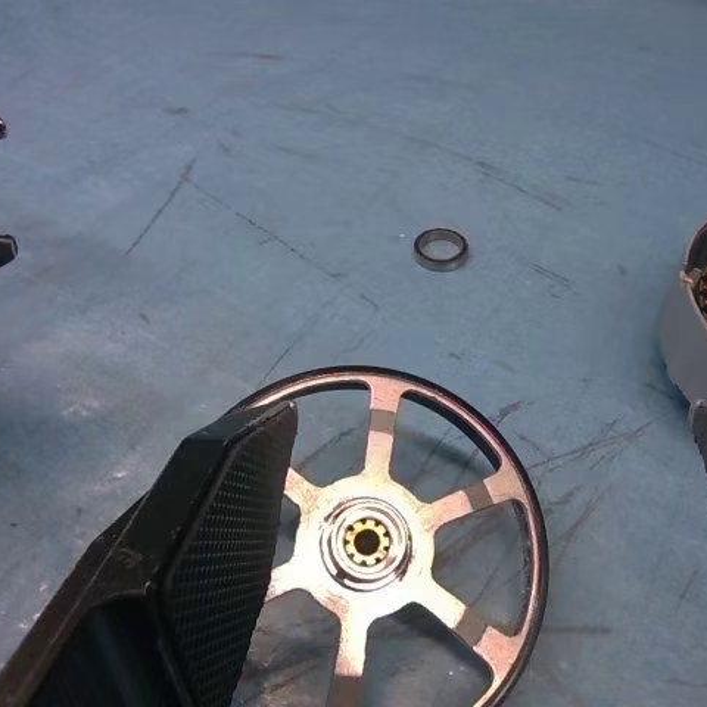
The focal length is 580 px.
[request] Which would the camera see as farther away: the small washer at (439,234) or the central hub at (367,541)? Use a full sentence.
[reply] Looking at the small washer at (439,234) and the central hub at (367,541), the one further back is the small washer.
[request] I need the width of the small washer at (439,234). Use a full sentence.
[reply] The real width of the small washer at (439,234) is roughly 2.1 centimetres.
[request] Would you mind estimating how wide the central hub at (367,541) is? Use a full sentence.
[reply] Side to side, the width of the central hub at (367,541) is about 2.0 centimetres.
